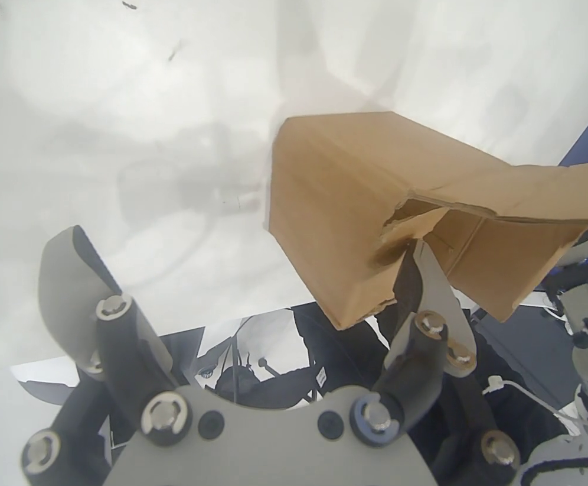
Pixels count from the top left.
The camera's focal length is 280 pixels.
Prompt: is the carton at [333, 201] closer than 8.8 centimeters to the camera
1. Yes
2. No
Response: 2

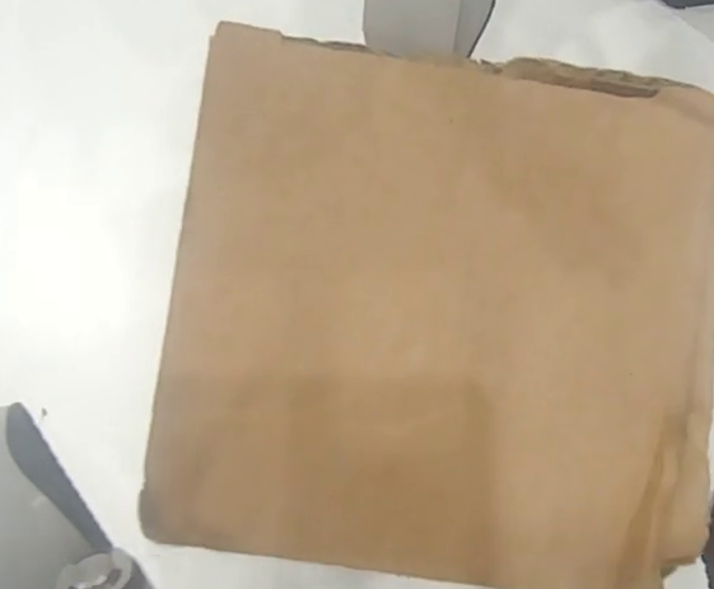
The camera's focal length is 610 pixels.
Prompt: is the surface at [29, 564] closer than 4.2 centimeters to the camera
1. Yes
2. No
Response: 2

